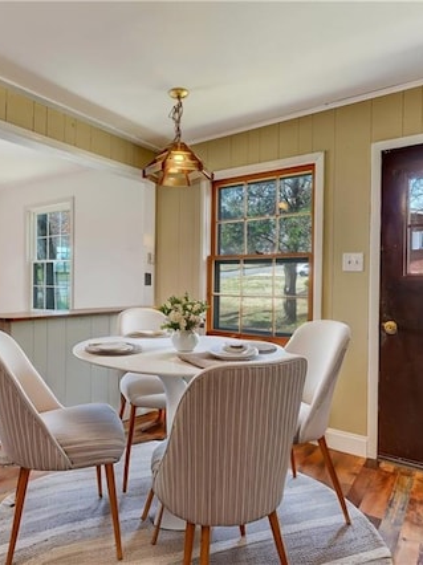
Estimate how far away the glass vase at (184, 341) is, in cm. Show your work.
Edge pixels: (171, 339), (199, 339)
Real span ≈ 14.1 cm
Span in pixels = 199 − 171 = 28 px
Focal length ≈ 400 px
Distance = focal length × real span / span in pixels = 400 × 14.1 / 28 = 201.4 cm
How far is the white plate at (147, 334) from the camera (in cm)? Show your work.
Edge pixels: (126, 334), (167, 334)
Real span ≈ 26.2 cm
Span in pixels = 167 − 126 = 41 px
Distance = focal length × real span / span in pixels = 400 × 26.2 / 41 = 255.6 cm
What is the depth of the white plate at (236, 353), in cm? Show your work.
Edge pixels: (209, 352), (258, 352)
Real span ≈ 22.1 cm
Span in pixels = 258 − 209 = 49 px
Distance = focal length × real span / span in pixels = 400 × 22.1 / 49 = 180.4 cm
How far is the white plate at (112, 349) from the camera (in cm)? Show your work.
Edge pixels: (84, 349), (140, 347)
Real span ≈ 27.6 cm
Span in pixels = √((140 − 84)² + (349 − 347)²) = 56 px
Distance = focal length × real span / span in pixels = 400 × 27.6 / 56 = 197.1 cm
